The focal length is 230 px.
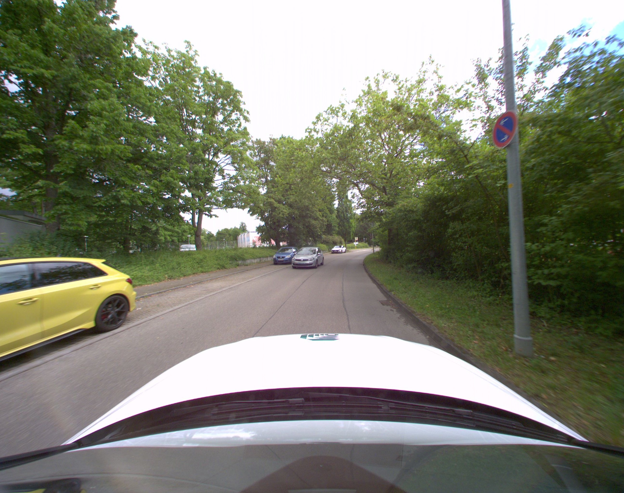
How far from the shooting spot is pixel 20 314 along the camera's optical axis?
3.04 m

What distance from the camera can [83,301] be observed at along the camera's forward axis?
3812mm

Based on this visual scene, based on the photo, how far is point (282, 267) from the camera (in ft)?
55.1

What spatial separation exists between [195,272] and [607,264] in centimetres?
1454

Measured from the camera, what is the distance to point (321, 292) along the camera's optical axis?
307 inches

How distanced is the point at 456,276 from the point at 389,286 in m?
2.12

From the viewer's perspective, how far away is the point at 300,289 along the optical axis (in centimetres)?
845

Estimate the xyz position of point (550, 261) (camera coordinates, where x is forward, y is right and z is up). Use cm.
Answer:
(446, 448, -31)

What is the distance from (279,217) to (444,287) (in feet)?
60.5

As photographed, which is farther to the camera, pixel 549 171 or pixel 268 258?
pixel 268 258

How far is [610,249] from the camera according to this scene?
3334 millimetres

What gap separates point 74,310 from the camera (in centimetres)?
368

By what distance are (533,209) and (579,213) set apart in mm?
1920

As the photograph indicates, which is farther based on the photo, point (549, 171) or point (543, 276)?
point (549, 171)

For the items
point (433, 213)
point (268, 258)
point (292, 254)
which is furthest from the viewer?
point (268, 258)

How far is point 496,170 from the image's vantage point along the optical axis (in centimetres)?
473

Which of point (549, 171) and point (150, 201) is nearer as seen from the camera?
point (549, 171)

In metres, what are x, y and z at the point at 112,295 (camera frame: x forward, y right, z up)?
(4.35, -3.80, -0.92)

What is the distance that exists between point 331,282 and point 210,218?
31.6ft

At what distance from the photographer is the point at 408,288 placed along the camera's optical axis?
22.9 ft

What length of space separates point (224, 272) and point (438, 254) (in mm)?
11549

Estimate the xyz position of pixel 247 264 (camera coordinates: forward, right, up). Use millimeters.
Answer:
(18363, -5411, -1491)

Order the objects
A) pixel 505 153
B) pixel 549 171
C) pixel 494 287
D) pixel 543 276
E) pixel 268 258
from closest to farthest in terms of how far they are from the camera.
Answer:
pixel 505 153, pixel 543 276, pixel 549 171, pixel 494 287, pixel 268 258
